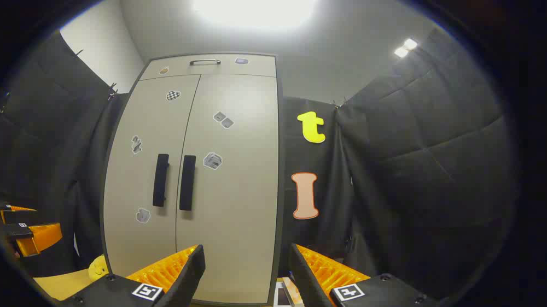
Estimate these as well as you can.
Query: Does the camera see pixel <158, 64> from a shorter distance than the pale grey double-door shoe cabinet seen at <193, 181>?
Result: no
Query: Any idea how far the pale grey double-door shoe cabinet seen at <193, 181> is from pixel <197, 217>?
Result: 10.1 centimetres
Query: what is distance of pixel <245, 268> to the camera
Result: 33.9 centimetres
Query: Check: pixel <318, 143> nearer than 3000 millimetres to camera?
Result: yes
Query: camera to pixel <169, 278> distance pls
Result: 6.6 centimetres
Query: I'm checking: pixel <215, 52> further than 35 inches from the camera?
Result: no
